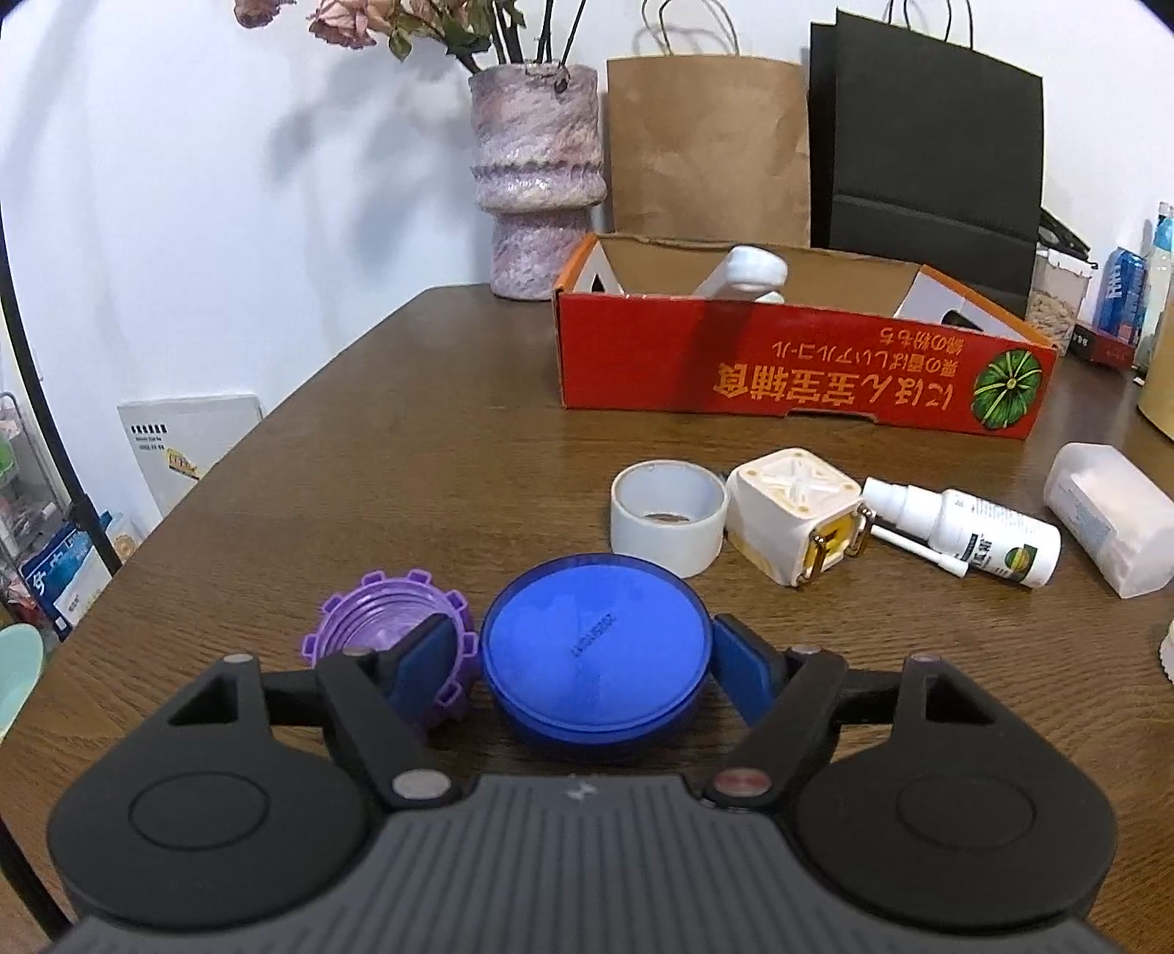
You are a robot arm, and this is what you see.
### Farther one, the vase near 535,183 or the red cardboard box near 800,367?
The vase is further away.

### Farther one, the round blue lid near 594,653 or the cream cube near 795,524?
The cream cube is further away.

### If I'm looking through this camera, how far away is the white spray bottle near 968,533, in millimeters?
Its depth is about 183mm.

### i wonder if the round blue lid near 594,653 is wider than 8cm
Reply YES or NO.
NO

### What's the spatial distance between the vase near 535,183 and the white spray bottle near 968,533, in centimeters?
They're about 43.5cm apart.

